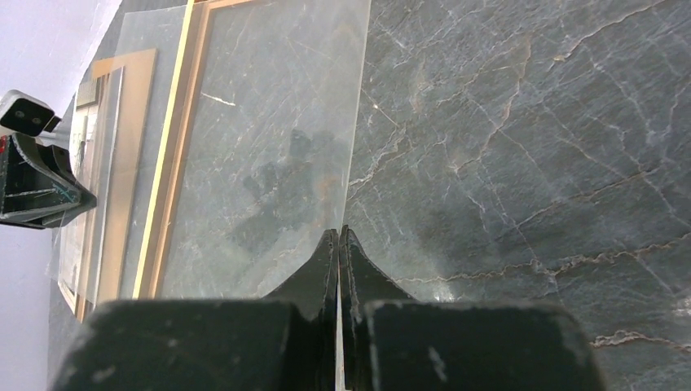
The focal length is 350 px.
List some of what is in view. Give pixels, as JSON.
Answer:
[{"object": "clear sheet", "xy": [269, 122]}]

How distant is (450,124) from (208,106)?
24.5 centimetres

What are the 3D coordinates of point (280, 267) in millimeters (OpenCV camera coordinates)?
(-43, 48, 238)

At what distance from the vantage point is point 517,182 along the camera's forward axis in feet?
0.47

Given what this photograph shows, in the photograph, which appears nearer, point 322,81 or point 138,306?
point 138,306

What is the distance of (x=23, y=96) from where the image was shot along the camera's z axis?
41.8 centimetres

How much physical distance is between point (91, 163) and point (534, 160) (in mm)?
657

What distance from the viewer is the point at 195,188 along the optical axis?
1.087ft

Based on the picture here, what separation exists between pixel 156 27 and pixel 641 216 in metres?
0.51

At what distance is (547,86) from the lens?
138mm

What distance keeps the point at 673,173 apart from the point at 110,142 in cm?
60.7

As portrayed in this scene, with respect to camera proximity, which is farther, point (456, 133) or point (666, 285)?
point (456, 133)

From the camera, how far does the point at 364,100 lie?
0.20 metres

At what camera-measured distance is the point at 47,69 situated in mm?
687

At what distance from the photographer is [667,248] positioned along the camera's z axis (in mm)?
112

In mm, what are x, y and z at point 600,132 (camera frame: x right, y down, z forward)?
(93, -23, 126)

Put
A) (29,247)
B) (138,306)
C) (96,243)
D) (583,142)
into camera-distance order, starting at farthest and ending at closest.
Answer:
(29,247), (96,243), (583,142), (138,306)

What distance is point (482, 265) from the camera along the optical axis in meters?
0.15
